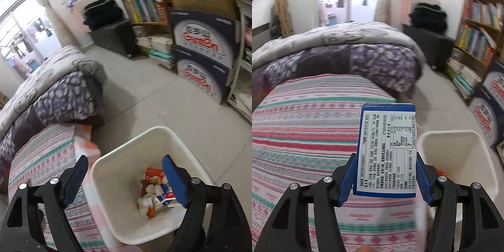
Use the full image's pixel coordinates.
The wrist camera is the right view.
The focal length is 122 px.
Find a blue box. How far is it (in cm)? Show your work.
Position in the image: (386, 151)
Edges: (357, 150), (416, 150)
Size in pixels = 416 - 357 = 59 px
Physical size ≈ 5.5 cm
Depth = focal length * physical size / size in pixels = 122 * 5.5 / 59 = 11.4 cm
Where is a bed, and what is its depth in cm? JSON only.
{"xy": [298, 133], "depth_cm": 25.3}
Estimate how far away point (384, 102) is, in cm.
34.2
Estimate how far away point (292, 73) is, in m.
0.398
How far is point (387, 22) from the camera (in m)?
1.641
